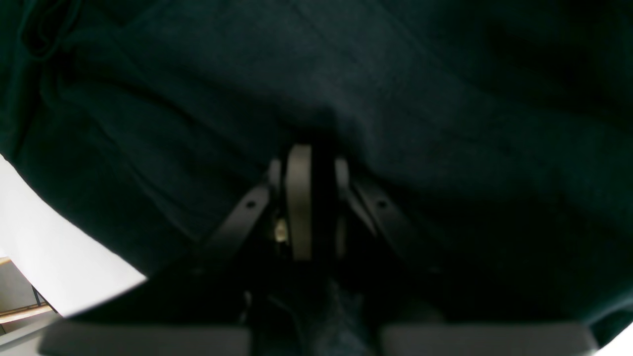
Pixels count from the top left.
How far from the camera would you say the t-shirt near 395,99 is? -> 9.6 centimeters
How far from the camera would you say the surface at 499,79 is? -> 9.7 centimeters
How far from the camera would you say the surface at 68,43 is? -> 12.8 centimeters
